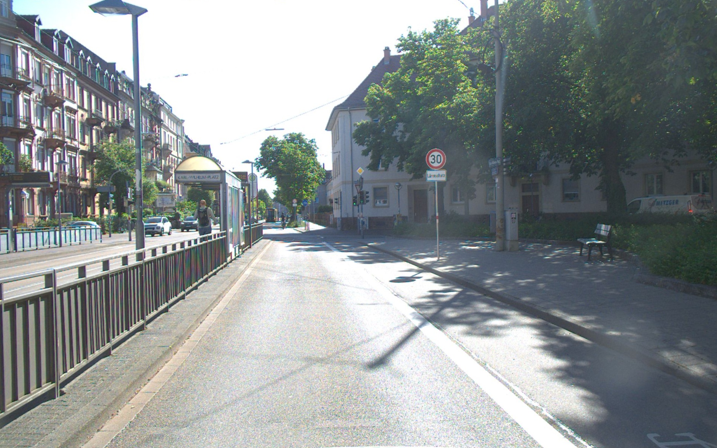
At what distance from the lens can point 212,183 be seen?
59.8 feet

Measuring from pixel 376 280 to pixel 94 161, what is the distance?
62221 millimetres

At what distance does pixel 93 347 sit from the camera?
5.44 metres

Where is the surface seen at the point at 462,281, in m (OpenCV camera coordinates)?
(2.30, 1.21, 13.47)

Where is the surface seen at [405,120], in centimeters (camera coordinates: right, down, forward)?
(357, -742, 4574)

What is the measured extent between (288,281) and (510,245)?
360 inches

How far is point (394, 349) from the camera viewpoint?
22.6 ft

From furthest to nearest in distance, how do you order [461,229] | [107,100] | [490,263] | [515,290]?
[107,100] → [461,229] → [490,263] → [515,290]

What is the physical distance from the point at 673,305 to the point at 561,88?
18557 millimetres

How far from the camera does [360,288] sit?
12450 mm

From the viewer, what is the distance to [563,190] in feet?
149

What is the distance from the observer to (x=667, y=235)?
12.3 metres

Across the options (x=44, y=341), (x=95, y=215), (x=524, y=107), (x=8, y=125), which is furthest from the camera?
(x=95, y=215)

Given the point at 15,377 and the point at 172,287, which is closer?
the point at 15,377

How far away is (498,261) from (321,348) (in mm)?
10513

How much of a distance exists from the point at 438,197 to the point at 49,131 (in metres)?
35.7

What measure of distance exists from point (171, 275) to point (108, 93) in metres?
69.9

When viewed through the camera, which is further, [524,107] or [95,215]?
[95,215]

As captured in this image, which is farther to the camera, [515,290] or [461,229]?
[461,229]

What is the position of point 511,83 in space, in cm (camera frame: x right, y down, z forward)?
(640, -561, 2526)

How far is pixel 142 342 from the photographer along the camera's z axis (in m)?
6.78

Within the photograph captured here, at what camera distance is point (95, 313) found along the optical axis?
5.60m

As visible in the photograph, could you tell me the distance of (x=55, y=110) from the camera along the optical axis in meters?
56.8
